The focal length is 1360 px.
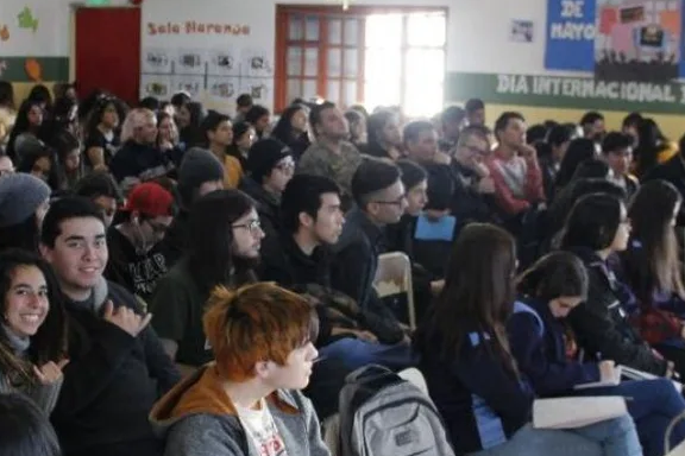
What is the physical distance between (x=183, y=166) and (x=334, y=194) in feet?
4.45

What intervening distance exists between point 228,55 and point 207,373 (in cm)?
1086

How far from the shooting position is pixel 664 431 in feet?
14.2

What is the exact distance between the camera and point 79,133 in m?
8.00

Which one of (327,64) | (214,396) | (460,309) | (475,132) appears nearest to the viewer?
(214,396)

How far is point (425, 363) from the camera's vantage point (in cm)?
397

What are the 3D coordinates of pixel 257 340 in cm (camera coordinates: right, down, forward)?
(-17, 23, 275)

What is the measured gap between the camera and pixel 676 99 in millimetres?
11508

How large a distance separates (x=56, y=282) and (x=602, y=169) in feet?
13.9

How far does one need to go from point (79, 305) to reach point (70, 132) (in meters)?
3.73

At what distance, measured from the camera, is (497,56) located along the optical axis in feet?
40.6

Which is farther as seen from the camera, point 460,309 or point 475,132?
point 475,132

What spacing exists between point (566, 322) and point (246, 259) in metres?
1.06

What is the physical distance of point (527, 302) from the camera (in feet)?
13.9

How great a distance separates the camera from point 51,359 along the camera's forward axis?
3298mm

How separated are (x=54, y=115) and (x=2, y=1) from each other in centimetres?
427

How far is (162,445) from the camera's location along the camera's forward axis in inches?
128

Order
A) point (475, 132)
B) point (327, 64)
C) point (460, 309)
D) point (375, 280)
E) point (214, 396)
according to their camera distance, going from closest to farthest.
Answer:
point (214, 396) < point (460, 309) < point (375, 280) < point (475, 132) < point (327, 64)

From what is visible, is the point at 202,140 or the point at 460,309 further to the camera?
the point at 202,140

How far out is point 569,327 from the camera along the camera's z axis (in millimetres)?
4495

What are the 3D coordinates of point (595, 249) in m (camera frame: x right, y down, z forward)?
(0.90, 0.08, 4.92)

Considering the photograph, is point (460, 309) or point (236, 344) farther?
point (460, 309)

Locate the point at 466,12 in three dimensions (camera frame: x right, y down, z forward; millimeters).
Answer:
(1114, -1939, 12437)
